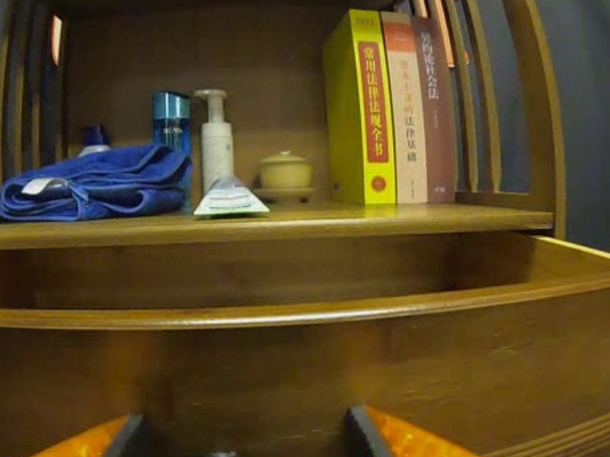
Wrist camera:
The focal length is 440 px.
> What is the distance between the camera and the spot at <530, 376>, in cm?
Around 16.1 cm.
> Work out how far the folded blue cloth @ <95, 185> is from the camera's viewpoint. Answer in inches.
It's 14.6 in away.
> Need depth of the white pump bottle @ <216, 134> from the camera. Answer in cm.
Roughly 58.9 cm from the viewpoint.
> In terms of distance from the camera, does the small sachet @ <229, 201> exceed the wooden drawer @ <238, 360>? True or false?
true
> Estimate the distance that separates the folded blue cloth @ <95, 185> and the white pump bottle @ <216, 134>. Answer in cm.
Roughly 25.2 cm.
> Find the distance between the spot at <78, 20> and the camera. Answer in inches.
That's 22.6 in.
